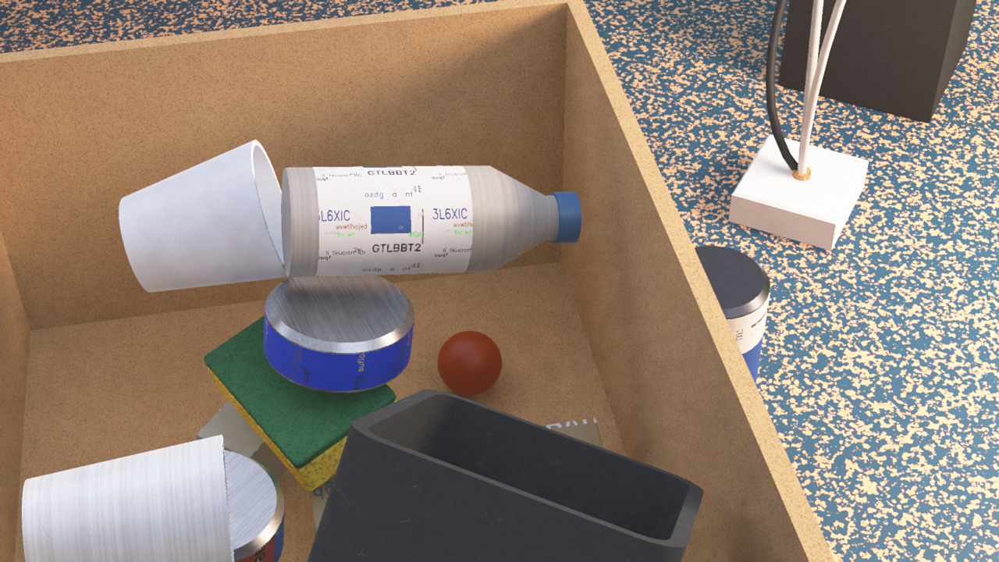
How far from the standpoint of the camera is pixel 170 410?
38.70 inches

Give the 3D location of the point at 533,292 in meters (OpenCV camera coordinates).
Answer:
(0.024, 0.008, 1.069)

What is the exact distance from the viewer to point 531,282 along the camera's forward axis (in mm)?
1077

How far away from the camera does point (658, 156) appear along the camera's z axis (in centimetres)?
119.5

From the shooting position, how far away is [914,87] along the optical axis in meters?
1.209

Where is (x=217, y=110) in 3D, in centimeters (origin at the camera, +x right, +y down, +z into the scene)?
(-18.0, -10.9, 95.4)

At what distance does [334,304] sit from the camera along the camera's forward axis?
2.780ft

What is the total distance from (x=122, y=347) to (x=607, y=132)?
0.379 m

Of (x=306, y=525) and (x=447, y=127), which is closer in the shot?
(x=306, y=525)

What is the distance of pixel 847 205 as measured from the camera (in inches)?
43.64

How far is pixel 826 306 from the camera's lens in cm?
106.0

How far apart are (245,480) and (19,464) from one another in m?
0.225

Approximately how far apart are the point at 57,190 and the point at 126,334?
12.1cm

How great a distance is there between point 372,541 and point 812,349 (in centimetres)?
51.2

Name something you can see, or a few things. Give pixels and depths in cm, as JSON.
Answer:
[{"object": "bottle", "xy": [415, 220], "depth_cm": 82.4}, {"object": "ball", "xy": [469, 363], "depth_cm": 96.3}]

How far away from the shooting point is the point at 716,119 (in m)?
1.233

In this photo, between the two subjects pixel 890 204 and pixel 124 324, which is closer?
pixel 124 324

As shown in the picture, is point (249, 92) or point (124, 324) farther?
point (124, 324)
